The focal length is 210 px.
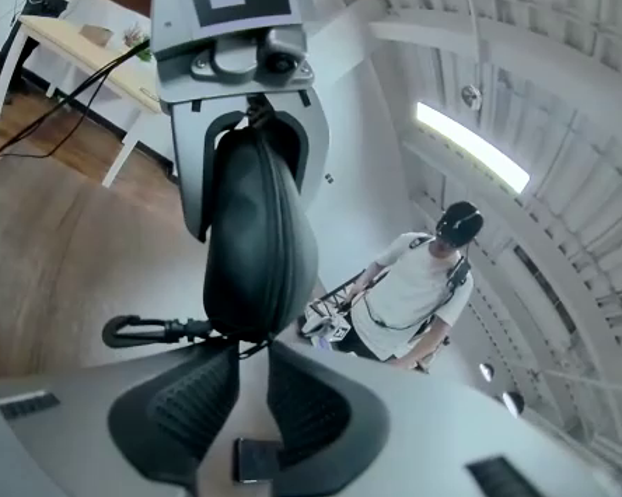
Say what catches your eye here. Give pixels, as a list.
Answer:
- small clip (136, 328)

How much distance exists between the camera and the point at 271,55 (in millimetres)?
92

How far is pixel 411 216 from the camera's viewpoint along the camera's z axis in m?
5.14

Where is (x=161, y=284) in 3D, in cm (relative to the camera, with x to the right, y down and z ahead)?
(-28.7, 7.9, 34.5)

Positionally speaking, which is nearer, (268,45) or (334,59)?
(268,45)

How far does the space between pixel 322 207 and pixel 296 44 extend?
3651 millimetres

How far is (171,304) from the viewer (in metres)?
0.34

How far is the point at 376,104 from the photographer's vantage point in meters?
2.60

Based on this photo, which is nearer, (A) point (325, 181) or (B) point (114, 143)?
(B) point (114, 143)

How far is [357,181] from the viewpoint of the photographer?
355.9cm

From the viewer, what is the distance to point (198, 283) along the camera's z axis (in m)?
0.45

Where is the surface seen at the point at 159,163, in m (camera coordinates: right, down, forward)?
(-1.781, -1.031, 1.963)

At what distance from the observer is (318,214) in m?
3.77

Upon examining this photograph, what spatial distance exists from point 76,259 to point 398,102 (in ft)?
11.75

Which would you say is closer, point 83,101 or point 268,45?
point 268,45

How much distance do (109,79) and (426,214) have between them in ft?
17.44

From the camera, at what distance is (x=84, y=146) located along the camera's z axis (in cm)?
106.2

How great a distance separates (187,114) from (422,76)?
314.9cm
